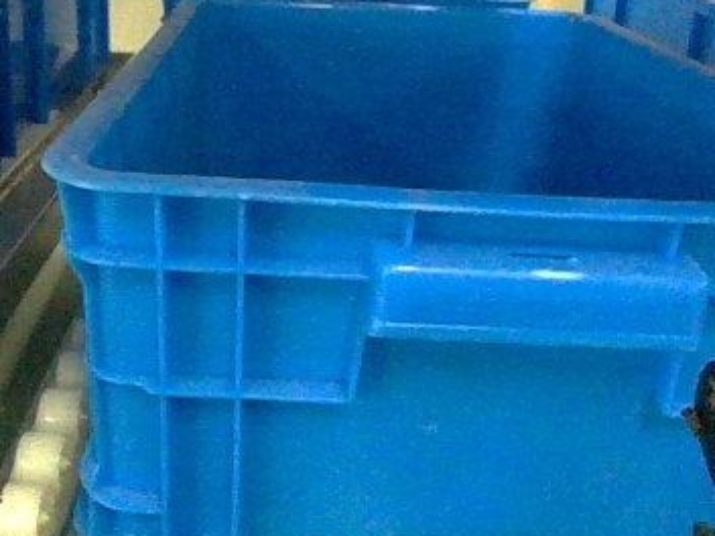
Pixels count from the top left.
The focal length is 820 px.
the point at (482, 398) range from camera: 11.5 in
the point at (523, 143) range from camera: 26.2 in
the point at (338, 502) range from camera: 12.4 in
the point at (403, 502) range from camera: 12.4 in
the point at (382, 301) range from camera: 9.9 in
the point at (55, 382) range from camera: 17.4 in
